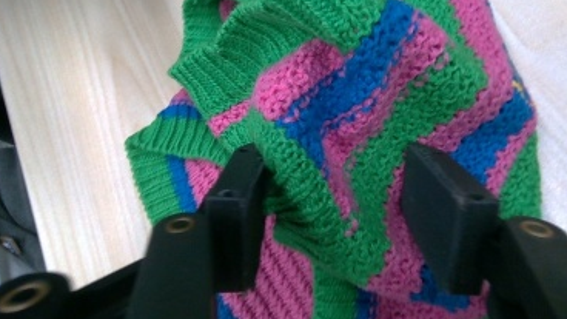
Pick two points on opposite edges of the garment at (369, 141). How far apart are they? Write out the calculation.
Actual span ≈ 15.7 cm
Opposite edges: (128, 141), (535, 141)
Apparent span = 535 − 128 = 407 px
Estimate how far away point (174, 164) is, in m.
0.14
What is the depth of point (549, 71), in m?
0.13
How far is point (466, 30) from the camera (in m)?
0.10
